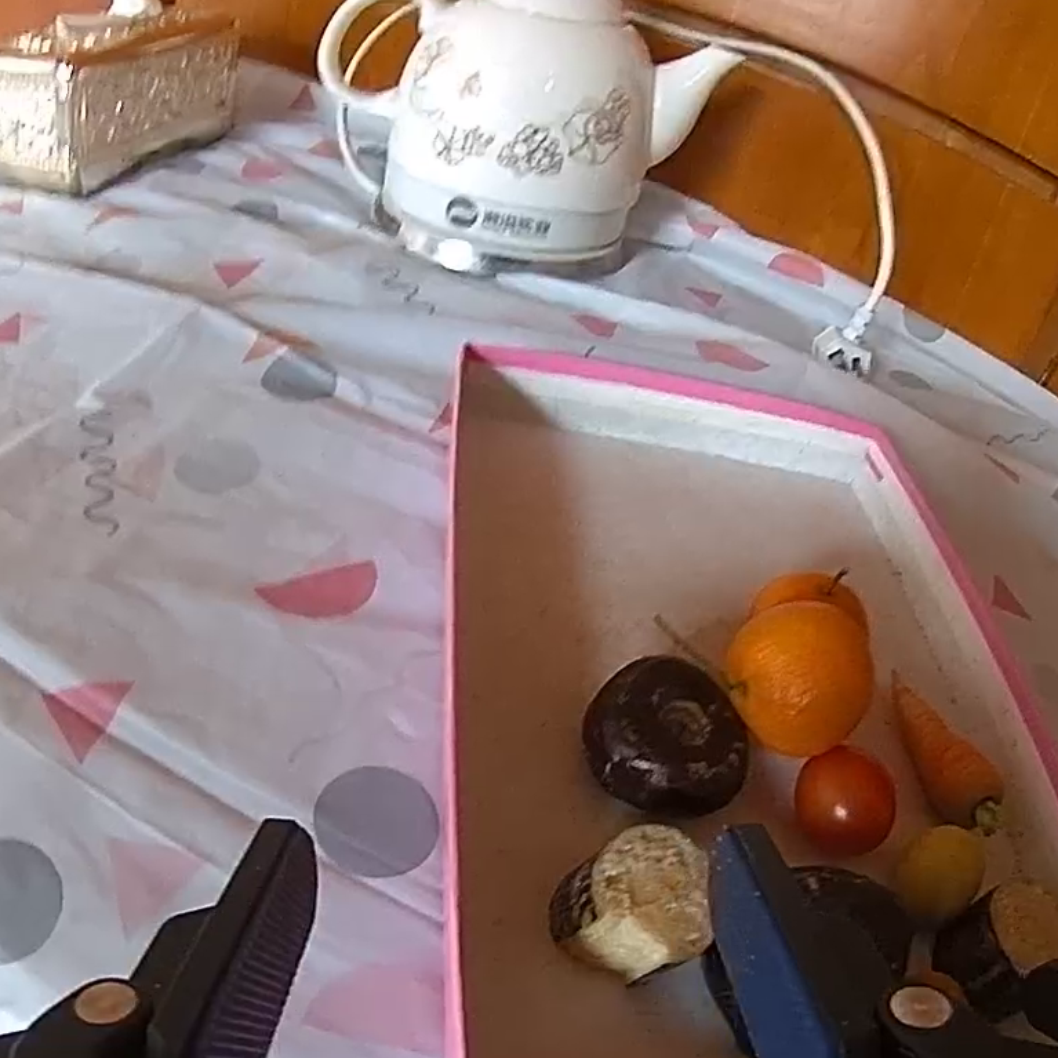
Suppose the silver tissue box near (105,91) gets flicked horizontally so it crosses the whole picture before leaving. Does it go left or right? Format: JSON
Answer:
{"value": "right"}
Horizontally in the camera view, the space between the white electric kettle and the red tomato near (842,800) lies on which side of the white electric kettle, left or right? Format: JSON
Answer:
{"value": "right"}
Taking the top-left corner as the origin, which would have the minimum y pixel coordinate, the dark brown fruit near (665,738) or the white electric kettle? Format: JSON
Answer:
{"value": "the white electric kettle"}
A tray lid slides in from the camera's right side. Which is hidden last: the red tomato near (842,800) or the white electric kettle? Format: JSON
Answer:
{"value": "the white electric kettle"}
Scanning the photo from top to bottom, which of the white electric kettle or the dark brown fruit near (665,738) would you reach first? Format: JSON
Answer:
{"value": "the white electric kettle"}
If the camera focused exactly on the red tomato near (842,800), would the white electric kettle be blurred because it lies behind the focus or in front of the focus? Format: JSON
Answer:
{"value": "behind the focus"}
